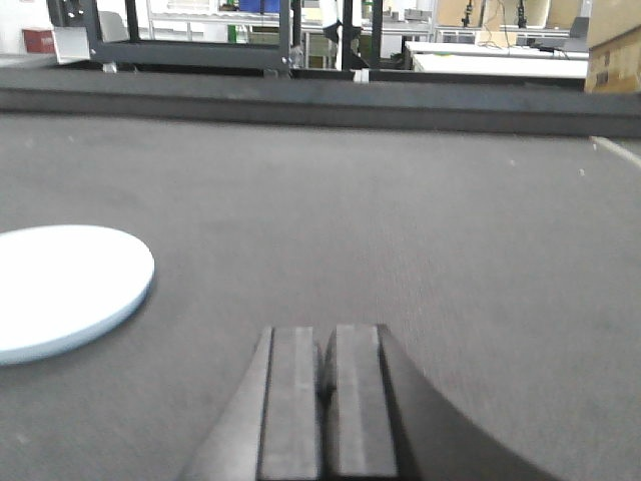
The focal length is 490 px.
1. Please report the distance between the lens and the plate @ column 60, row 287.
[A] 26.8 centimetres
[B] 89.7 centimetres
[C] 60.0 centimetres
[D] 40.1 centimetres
[D]
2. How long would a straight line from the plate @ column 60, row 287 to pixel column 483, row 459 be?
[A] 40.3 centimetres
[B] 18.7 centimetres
[A]
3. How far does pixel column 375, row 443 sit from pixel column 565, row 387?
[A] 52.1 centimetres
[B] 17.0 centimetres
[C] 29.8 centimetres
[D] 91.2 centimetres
[C]
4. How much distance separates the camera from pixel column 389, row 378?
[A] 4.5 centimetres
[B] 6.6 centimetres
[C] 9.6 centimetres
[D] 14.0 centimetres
[C]
